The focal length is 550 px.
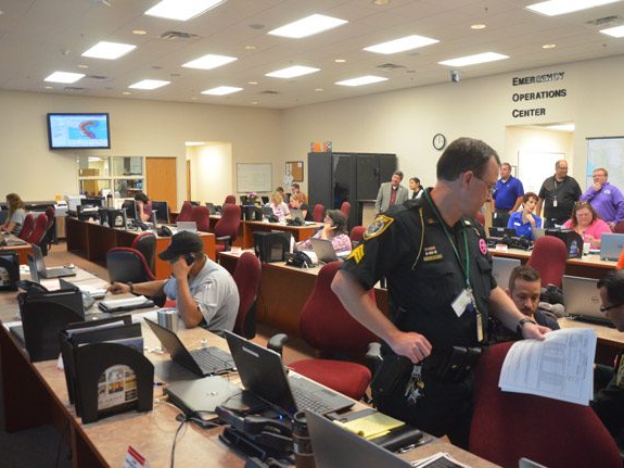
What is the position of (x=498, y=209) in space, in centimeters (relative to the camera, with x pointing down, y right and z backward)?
(-44, 328, -962)

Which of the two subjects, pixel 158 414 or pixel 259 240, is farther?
pixel 259 240

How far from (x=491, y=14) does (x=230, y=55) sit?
4268 mm

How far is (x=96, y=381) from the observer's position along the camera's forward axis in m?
1.89

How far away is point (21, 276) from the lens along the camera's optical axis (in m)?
4.60

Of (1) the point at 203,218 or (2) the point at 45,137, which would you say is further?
(2) the point at 45,137

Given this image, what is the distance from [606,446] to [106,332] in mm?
1695

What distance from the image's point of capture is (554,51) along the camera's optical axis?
8.47m

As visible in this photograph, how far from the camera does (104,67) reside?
393 inches

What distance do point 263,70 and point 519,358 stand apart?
9.37 metres

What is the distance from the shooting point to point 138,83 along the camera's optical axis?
1185 cm

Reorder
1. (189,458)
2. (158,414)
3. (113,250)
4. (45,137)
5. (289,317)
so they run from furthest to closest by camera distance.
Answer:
(45,137)
(289,317)
(113,250)
(158,414)
(189,458)

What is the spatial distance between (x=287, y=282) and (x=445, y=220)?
12.1 feet

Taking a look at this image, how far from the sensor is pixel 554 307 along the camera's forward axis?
11.5 feet

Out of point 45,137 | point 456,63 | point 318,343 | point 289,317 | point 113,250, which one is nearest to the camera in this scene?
point 318,343

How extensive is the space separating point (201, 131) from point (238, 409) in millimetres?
14241

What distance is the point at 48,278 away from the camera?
4.44 m

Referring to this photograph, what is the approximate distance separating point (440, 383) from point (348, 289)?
0.47m

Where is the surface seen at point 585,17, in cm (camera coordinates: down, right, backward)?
(-263, 333, -664)

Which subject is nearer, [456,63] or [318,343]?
[318,343]

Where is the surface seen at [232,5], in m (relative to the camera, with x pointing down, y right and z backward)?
(-2.59, -0.90, -6.26)

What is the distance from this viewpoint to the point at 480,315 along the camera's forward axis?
1.95 meters

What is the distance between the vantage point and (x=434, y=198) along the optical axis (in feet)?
6.51
